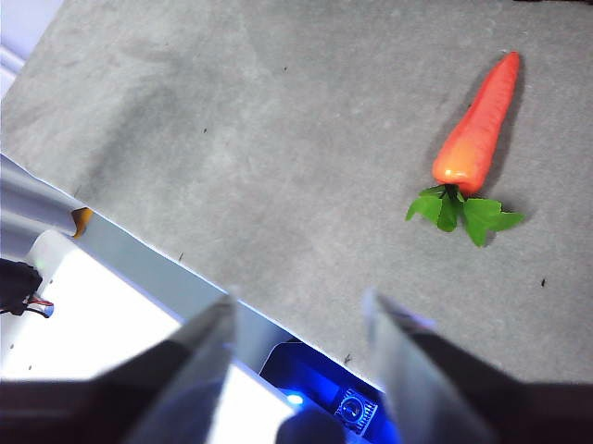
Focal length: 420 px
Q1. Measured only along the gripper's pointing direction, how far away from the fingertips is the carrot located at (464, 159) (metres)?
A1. 0.215

